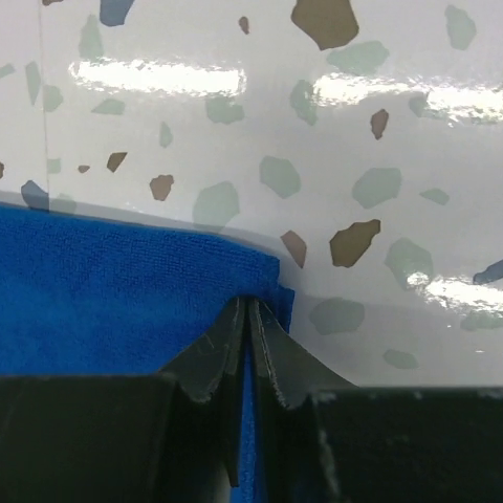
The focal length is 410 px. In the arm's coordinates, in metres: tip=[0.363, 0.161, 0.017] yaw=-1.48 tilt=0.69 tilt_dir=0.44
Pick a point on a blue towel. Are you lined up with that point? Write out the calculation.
Blue towel: at (17, 290)
Where the gripper would land if it went straight down: (251, 301)
Offset right in the image ≈ -0.101 m
Offset up in the image ≈ -0.003 m
Image right, in the arm's axes = (cos(yaw), sin(yaw)) = (cos(-1.48), sin(-1.48)) = (0.091, -0.996)
Image up, in the arm's axes = (-sin(yaw), cos(yaw)) = (0.996, 0.091)
Move = offset right × image right + offset up × image up = -0.101 × (0.091, -0.996) + (-0.003) × (0.996, 0.091) = (-0.012, 0.100) m
Goal = tip + move = (0.363, 0.161) + (-0.012, 0.100) = (0.351, 0.261) m
Length of the move = √((-0.012)² + 0.100²) = 0.101 m
Lined up (within 0.02 m)? 0.101 ≥ 0.02, so no
